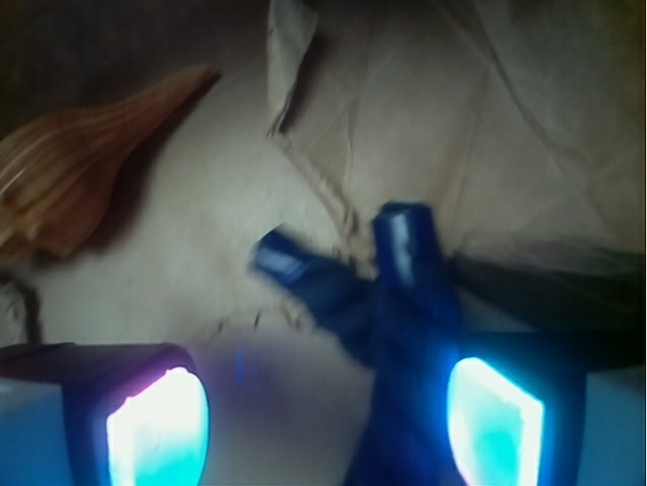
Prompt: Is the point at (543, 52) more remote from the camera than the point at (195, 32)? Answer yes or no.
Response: No.

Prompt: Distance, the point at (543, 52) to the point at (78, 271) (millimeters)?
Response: 148 millimeters.

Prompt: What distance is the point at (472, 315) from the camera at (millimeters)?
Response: 82 millimeters.

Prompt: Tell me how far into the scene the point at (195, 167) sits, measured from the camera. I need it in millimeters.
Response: 100 millimeters.

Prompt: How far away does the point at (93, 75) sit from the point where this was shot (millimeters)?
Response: 98 millimeters.

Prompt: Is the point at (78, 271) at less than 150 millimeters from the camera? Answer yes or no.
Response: Yes.

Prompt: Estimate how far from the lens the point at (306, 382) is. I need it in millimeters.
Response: 89 millimeters.

